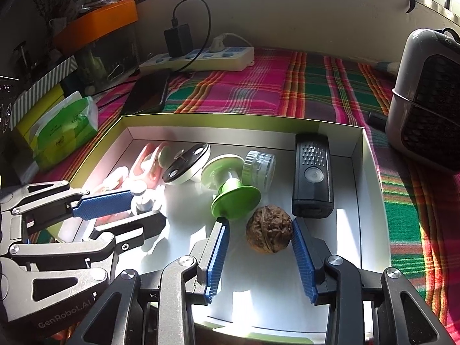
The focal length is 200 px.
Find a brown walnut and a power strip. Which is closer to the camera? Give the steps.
Brown walnut: pixel (269, 233), depth: about 10.6 cm
Power strip: pixel (200, 61), depth: about 30.7 cm
Compare the depths: 10.6 < 30.7
Answer: brown walnut
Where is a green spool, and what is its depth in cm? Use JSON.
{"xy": [234, 190], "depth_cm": 11.4}
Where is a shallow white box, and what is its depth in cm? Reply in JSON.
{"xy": [227, 116], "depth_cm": 15.8}
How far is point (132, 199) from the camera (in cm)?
13.0
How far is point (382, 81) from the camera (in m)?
0.291
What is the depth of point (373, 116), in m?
0.202
